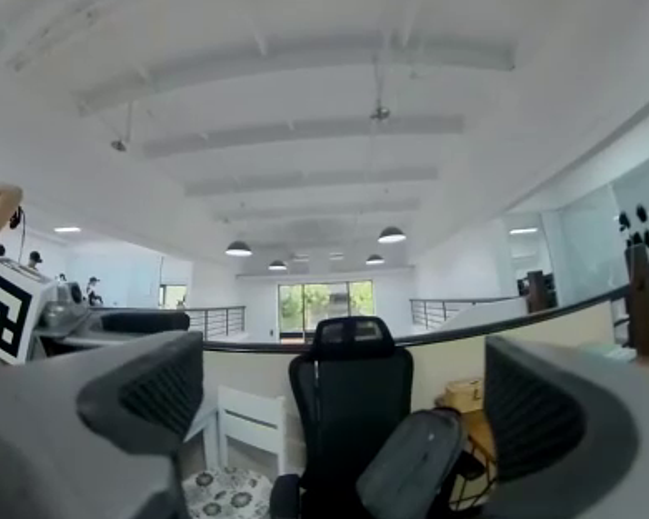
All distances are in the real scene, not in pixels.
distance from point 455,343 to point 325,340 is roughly 0.63 meters
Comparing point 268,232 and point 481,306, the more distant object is point 268,232.
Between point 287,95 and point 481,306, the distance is 3.65 meters.
